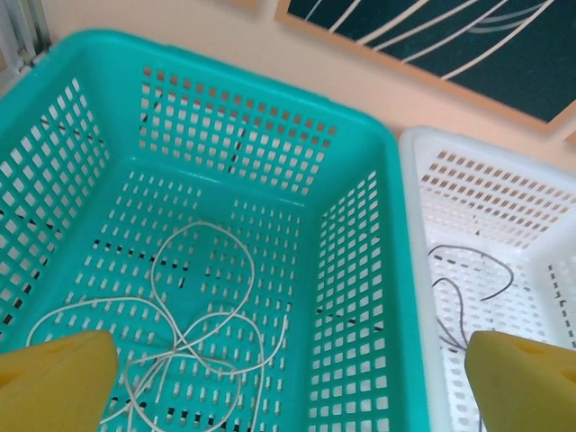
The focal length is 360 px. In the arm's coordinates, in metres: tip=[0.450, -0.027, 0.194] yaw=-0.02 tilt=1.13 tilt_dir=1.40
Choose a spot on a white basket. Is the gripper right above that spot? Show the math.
White basket: at (487, 198)
Spot straight below the gripper: (202, 427)
Offset right in the image: about 0.252 m
Offset up in the image: about 0.208 m
Image right, in the arm's axes = (cos(yaw), sin(yaw)) = (cos(-0.02), sin(-0.02)) = (1.000, -0.020)
Image up, in the arm's axes = (-sin(yaw), cos(yaw)) = (0.020, 1.000)
Move = offset right * image right + offset up * image up = 0.252 * (1.000, -0.020) + 0.208 * (0.020, 1.000) = (0.256, 0.203) m
Goal = tip + move = (0.450, -0.027) + (0.256, 0.203) = (0.706, 0.176) m
Length of the move = sqrt(0.256^2 + 0.203^2) = 0.327 m
Lined up (within 0.02 m)? 0.327 >= 0.02, so no
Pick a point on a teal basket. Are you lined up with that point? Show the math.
Teal basket: at (135, 139)
Spot straight below the gripper: (202, 427)
Offset right in the image: about -0.095 m
Offset up in the image: about 0.217 m
Image right, in the arm's axes = (cos(yaw), sin(yaw)) = (cos(-0.02), sin(-0.02)) = (1.000, -0.020)
Image up, in the arm's axes = (-sin(yaw), cos(yaw)) = (0.020, 1.000)
Move = offset right * image right + offset up * image up = -0.095 * (1.000, -0.020) + 0.217 * (0.020, 1.000) = (-0.091, 0.219) m
Goal = tip + move = (0.450, -0.027) + (-0.091, 0.219) = (0.359, 0.192) m
Length of the move = sqrt((-0.091)^2 + 0.219^2) = 0.237 m
Lined up (within 0.02 m)? 0.237 >= 0.02, so no
